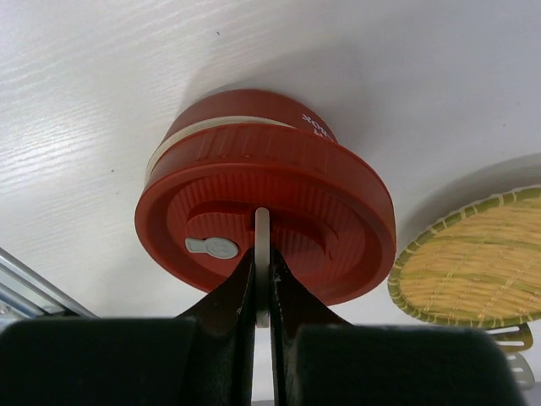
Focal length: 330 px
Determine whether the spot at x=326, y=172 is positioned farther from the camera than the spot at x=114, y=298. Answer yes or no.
no
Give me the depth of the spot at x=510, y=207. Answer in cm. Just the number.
21.3
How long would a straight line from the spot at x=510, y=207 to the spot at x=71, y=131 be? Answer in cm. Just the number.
28.4
